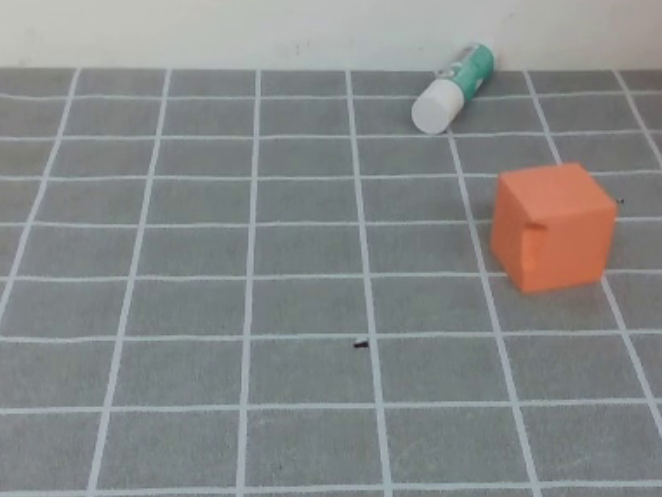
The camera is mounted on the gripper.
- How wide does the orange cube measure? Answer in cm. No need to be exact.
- ~5 centimeters
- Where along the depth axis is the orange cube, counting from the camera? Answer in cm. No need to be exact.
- ~41 centimeters
